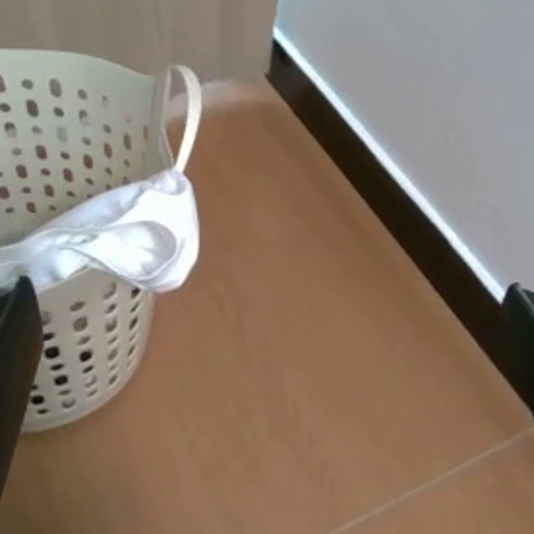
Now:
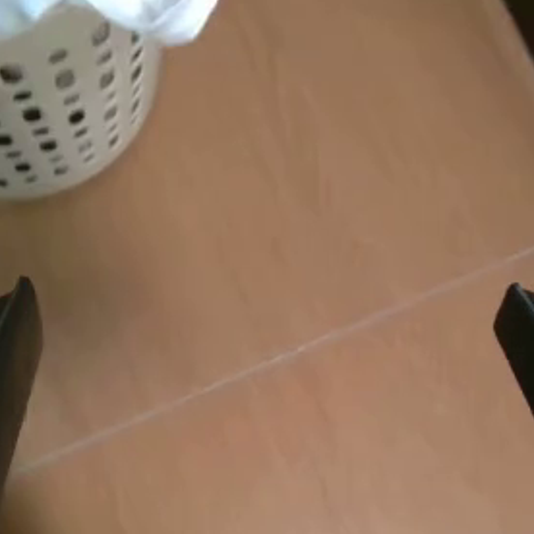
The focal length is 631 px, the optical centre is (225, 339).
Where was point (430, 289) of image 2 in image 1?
[396, 495]
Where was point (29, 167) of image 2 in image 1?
[43, 399]
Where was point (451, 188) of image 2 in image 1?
[401, 408]
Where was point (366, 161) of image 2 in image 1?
[326, 390]
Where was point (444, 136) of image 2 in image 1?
[387, 367]
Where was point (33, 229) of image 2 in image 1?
[39, 459]
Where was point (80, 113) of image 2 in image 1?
[88, 352]
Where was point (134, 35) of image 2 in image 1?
[134, 291]
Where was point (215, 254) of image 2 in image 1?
[201, 474]
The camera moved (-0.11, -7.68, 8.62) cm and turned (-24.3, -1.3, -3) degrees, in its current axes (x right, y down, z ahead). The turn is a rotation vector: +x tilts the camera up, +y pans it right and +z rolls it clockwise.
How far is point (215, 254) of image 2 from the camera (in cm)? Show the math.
Same point in image 1: (201, 474)
Lens distortion: small
With the camera's turn undone = (201, 474) rotated by (24.3, 1.3, 3) degrees = (216, 201)
Shift in y = 201 - 254 = -53 px
Pixels from centre = 201 - 339 = -138 px
Depth = (focal length * move down - pixels from centre * move ahead) / shift = (631 * (-7.68) - (-138) * 8.62) / (-53) = (-4846.08 - (-1189.56)) / (-53) = -3656.52 / (-53) = 69.0 cm
